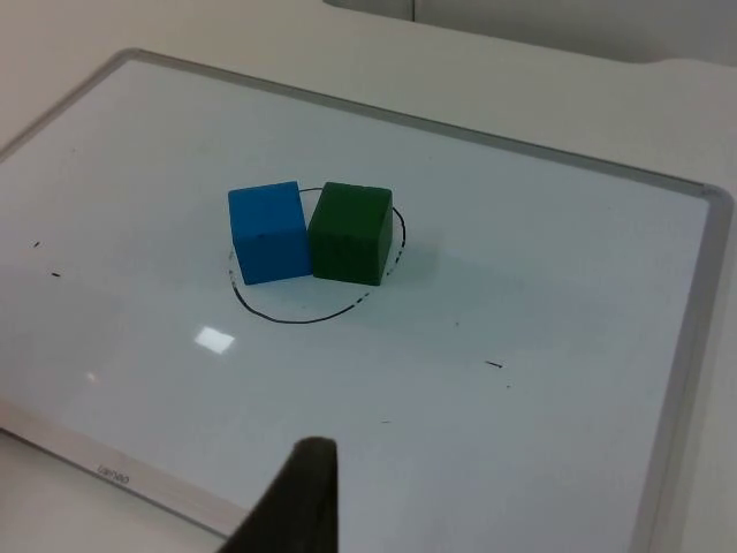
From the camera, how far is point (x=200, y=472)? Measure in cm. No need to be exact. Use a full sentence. Point (x=200, y=472) is at a depth of 41 centimetres.
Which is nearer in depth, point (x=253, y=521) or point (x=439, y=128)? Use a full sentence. Looking at point (x=253, y=521) and point (x=439, y=128), what sits nearer the lens is point (x=253, y=521).
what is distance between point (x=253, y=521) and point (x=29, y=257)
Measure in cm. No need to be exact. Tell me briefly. Straight-line distance, point (x=253, y=521) to point (x=29, y=257): 50 centimetres.
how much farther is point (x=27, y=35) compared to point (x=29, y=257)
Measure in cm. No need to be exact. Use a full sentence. Compared with point (x=29, y=257), point (x=27, y=35) is farther from the lens by 22 centimetres.
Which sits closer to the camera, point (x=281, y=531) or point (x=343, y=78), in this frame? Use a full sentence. Checking point (x=281, y=531) against point (x=343, y=78), the one with less depth is point (x=281, y=531).
